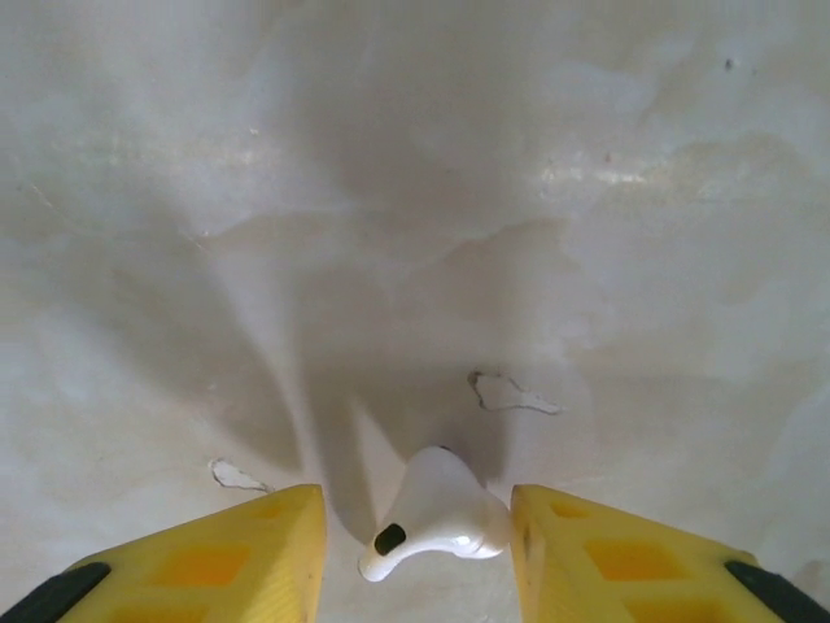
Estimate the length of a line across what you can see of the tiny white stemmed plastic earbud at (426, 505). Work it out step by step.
Actual size ≈ 1.7 cm
Edge pixels: (416, 453), (436, 551)
Size in pixels = √((436 − 416)² + (551 − 453)²) = 100 px
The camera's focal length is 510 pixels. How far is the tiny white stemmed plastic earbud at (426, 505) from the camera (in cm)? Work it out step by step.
Distance from the camera = focal length × actual size ÷ size in pixels = 510 × 1.7 ÷ 100 = 8.7 cm
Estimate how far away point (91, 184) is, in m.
0.08
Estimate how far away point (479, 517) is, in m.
0.09
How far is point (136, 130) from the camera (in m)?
0.07
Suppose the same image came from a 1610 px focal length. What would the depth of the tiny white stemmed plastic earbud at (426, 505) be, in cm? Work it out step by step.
Distance from the camera = focal length × actual size ÷ size in pixels = 1610 × 1.7 ÷ 100 = 27.4 cm
